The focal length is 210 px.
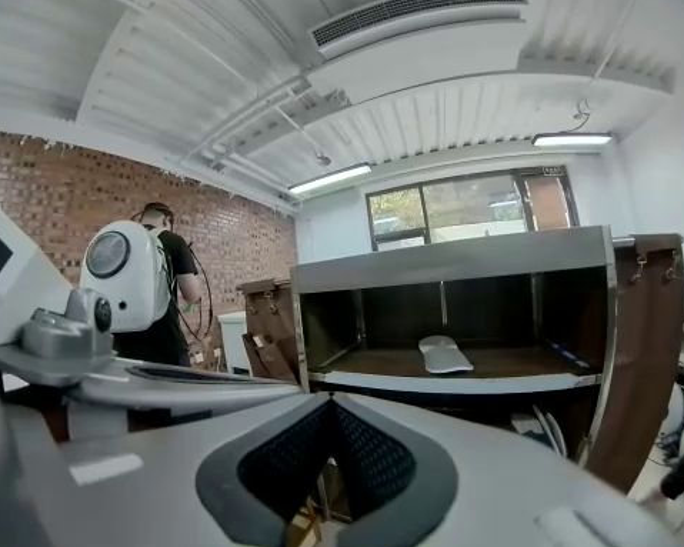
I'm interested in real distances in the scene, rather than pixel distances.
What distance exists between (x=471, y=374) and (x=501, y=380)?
71mm

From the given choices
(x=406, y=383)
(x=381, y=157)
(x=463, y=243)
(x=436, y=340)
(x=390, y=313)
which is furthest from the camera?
(x=381, y=157)

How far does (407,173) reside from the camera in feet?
11.068

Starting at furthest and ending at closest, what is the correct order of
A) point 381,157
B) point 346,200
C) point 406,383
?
point 346,200
point 381,157
point 406,383

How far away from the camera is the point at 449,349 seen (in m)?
0.556

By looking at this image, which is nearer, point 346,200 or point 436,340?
point 436,340

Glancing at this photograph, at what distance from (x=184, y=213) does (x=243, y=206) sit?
958 mm

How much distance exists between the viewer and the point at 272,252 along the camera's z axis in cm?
336.3

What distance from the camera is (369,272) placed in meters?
0.485

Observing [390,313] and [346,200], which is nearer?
[390,313]

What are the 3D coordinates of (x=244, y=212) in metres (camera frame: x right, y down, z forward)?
(-1.395, -0.903, 2.904)

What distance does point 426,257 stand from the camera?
1.407 feet

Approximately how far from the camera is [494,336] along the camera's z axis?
0.704m

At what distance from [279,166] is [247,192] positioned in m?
0.607

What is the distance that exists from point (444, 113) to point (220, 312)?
3655 mm

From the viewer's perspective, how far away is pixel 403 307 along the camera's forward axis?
2.868 feet

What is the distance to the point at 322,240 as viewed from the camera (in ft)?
12.831

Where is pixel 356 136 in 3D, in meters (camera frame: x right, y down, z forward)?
(0.197, -1.810, 2.600)

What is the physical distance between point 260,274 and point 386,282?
2905 millimetres

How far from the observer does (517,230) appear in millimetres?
2936

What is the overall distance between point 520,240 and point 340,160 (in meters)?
3.289

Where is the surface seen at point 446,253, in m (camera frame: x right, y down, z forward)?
(0.209, -0.042, 0.410)
